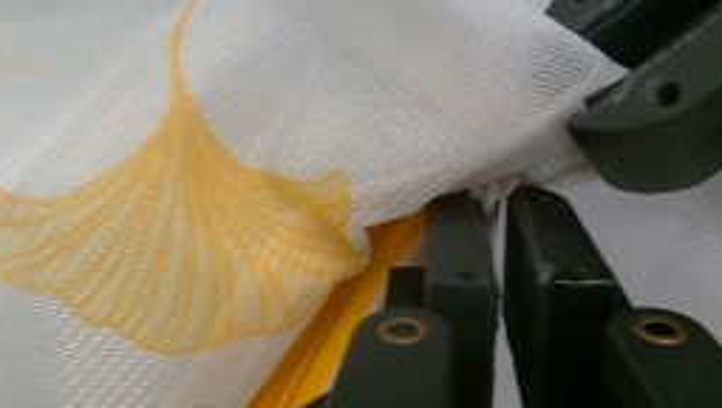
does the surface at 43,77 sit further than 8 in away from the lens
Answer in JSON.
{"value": false}
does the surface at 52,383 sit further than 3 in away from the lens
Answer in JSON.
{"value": true}
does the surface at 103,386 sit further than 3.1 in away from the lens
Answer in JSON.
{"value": true}
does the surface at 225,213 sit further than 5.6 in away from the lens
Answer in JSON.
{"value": false}
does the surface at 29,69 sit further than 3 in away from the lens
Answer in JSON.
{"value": true}
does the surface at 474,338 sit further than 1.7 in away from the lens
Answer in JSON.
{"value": true}
